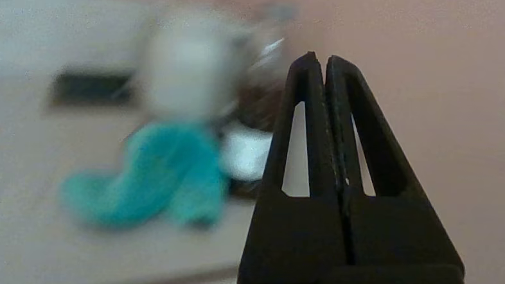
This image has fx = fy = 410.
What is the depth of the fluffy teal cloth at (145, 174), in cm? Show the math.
Actual size ~ 15.7 cm
Edge pixels: (68, 178), (219, 171)
Apparent size = sqrt((219 - 68)**2 + (178 - 171)**2) = 151 px
Depth = focal length * actual size / apparent size = 410 * 15.7 / 151 = 42.6 cm
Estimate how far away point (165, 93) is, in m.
0.553
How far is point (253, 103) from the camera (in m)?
0.441
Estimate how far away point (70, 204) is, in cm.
42.5
